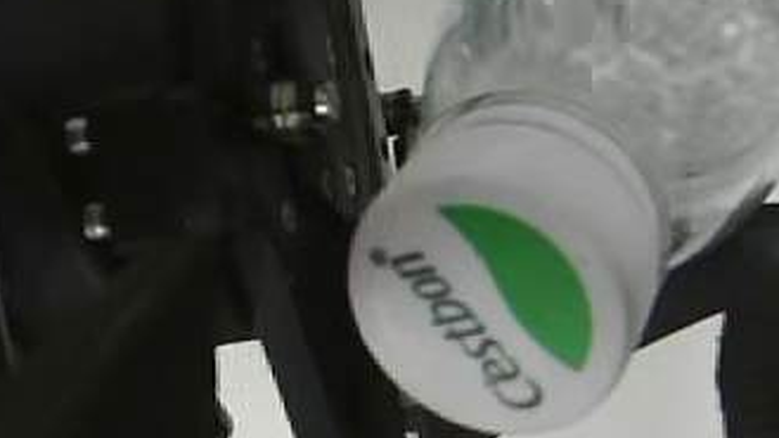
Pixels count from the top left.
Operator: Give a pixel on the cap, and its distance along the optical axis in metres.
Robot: (x=503, y=292), 0.116 metres
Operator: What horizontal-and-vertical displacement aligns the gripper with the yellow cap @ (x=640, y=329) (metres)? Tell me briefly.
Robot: I can't spot any yellow cap.
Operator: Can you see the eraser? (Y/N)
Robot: N
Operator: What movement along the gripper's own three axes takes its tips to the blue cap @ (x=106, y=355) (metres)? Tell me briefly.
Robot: This image doesn't seem to have a blue cap in it.
